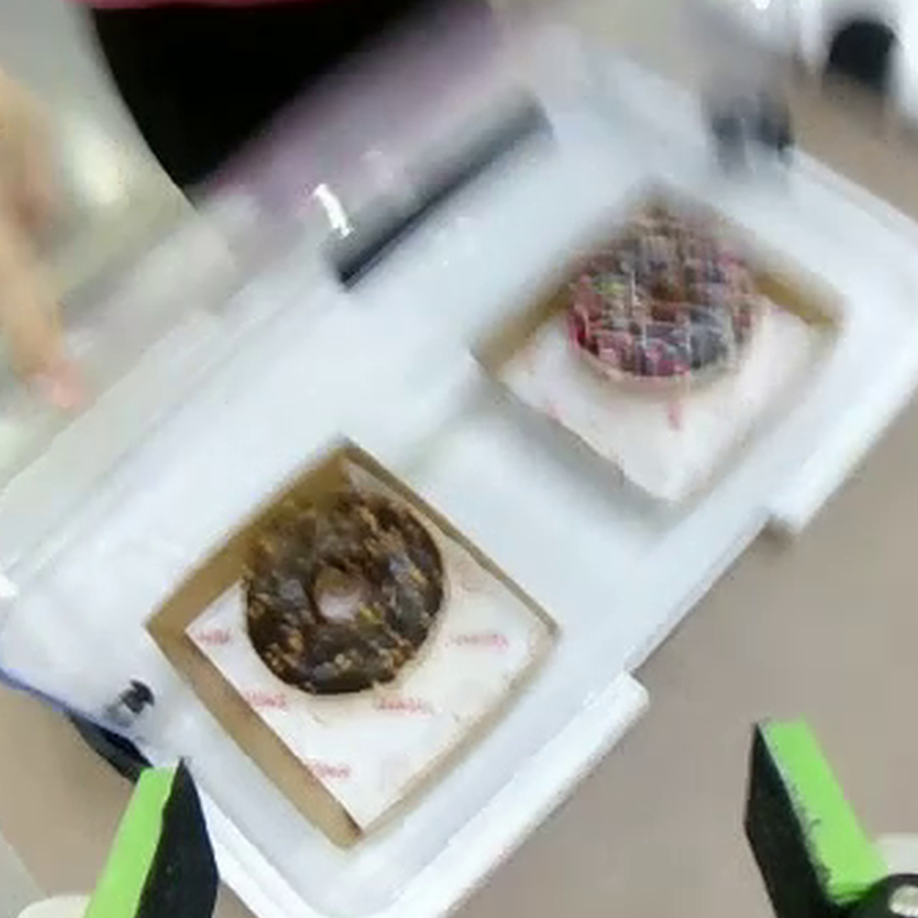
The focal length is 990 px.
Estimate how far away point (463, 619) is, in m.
0.441
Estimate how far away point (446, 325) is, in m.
0.516
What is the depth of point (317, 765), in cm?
42.5
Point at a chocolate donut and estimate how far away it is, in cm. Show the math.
Pixel: (342, 570)
Edge pixels: (344, 490), (344, 693)
Size in the image = 693 - 490 = 203 px
True size ≈ 9.1 cm
Distance from the camera = focal length × true size / size in the image = 990 × 9.1 / 203 = 44.4 cm
